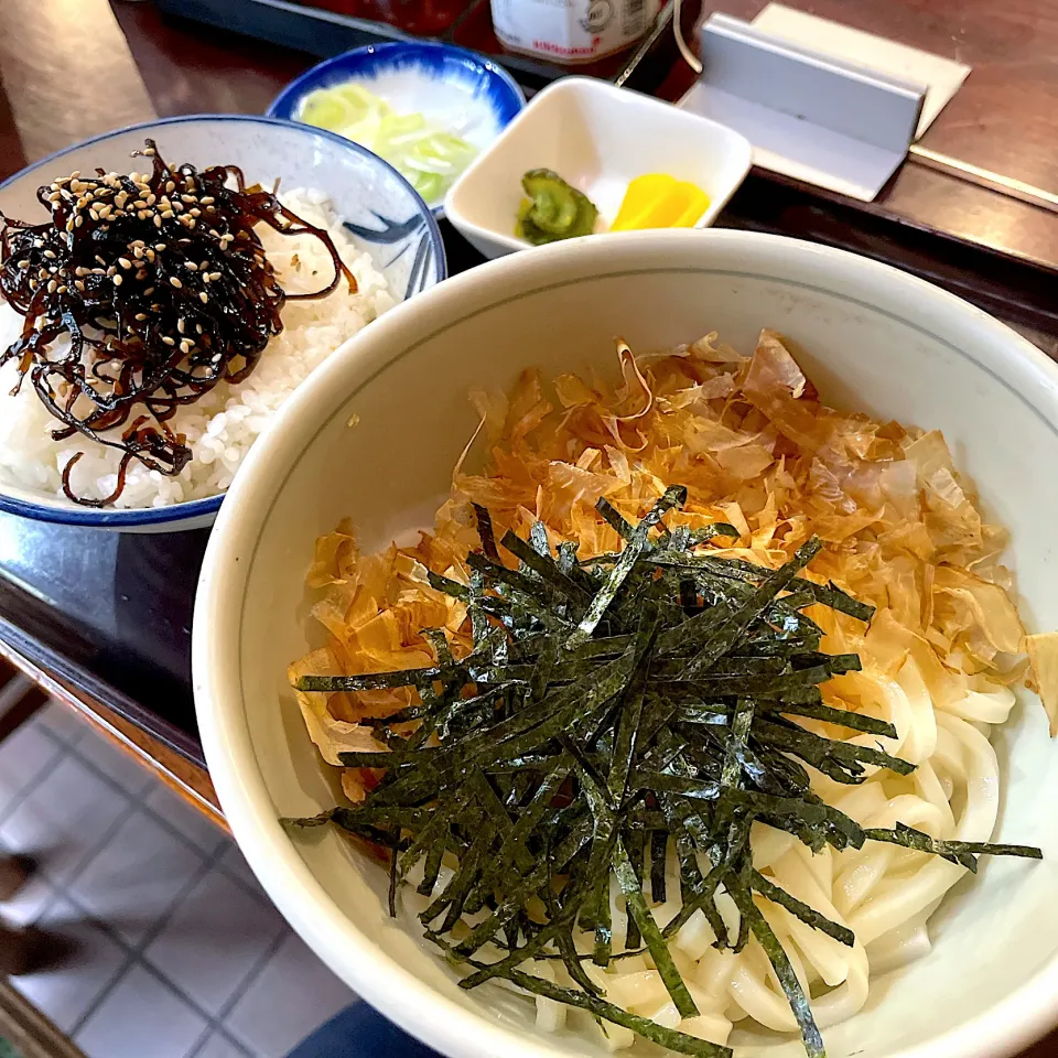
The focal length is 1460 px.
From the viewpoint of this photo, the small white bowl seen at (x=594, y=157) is 512 mm away.
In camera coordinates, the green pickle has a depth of 485 mm.
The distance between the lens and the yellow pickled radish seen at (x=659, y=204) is 477 mm.
